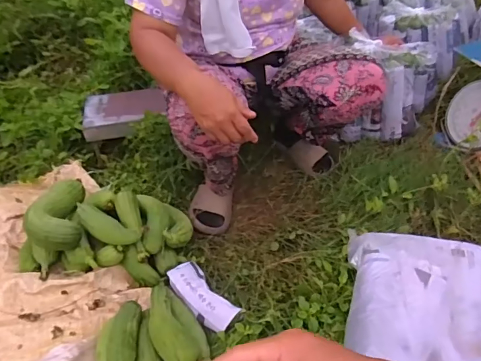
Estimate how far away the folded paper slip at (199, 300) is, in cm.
87.6
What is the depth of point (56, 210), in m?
0.875
